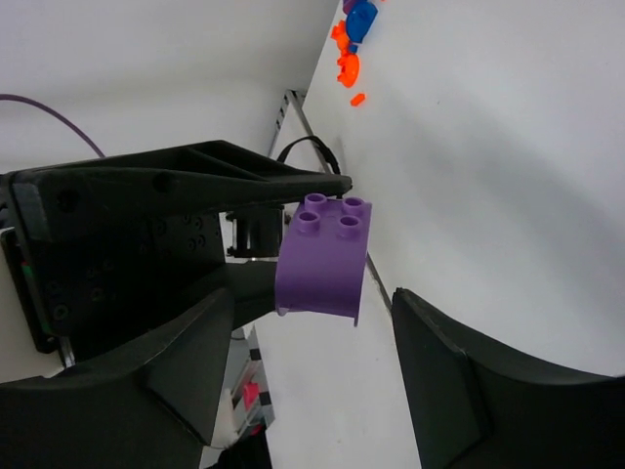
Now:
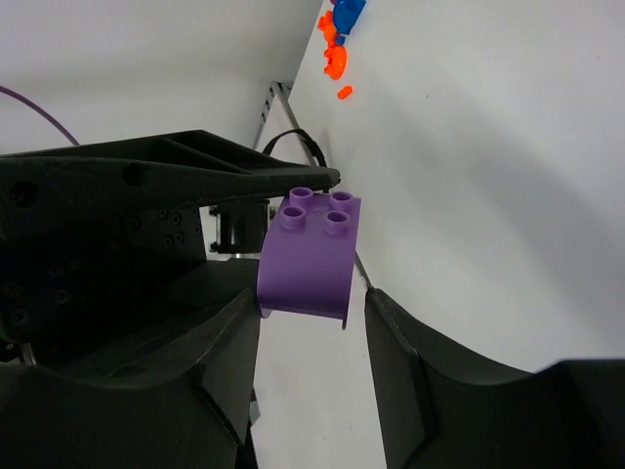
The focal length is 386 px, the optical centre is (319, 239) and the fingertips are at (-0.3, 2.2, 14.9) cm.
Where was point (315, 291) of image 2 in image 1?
[329, 287]
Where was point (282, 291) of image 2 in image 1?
[298, 291]
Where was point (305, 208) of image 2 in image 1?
[319, 213]
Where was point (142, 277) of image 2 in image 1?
[167, 277]
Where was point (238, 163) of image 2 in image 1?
[257, 171]
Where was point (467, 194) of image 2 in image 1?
[478, 199]
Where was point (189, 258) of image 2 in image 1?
[209, 261]
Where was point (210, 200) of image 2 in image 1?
[231, 206]
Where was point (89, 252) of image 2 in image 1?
[121, 253]
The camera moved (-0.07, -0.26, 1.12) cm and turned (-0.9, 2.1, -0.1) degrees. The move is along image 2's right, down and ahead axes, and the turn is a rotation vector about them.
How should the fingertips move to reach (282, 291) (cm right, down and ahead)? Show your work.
Match in image 1: (298, 291)
Lens distortion: small
Without the rotation = (298, 291) rotated by (0.9, -2.1, 0.1) degrees = (284, 285)
Shift in y = 285 - 291 = -6 px, too small to triangulate
Estimated depth: about 12.9 cm
Right of the camera = (x - centre x) * depth / focal length = (282 - 319) * 12.9 / 386 = -1.2 cm
Down from the camera = (y - centre y) * depth / focal length = (291 - 239) * 12.9 / 386 = 1.7 cm
Offset = (right, down, depth) - fingertips = (-1.2, 1.7, 12.9) - (-0.3, 2.2, 14.9) = (-0.9, -0.5, -2.0) cm
Is that point where the fingertips would close? maybe
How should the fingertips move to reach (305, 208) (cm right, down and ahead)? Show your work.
Match in image 1: (319, 213)
Lens distortion: small
Without the rotation = (319, 213) rotated by (0.9, -2.1, 0.1) degrees = (305, 207)
Shift in y = 207 - 208 = -1 px, too small to triangulate
Estimated depth: about 14.6 cm
Right of the camera = (x - centre x) * depth / focal length = (305 - 319) * 14.6 / 386 = -0.5 cm
Down from the camera = (y - centre y) * depth / focal length = (208 - 239) * 14.6 / 386 = -1.2 cm
Offset = (right, down, depth) - fingertips = (-0.5, -1.2, 14.6) - (-0.3, 2.2, 14.9) = (-0.2, -3.4, -0.3) cm
Is that point where the fingertips would close? no
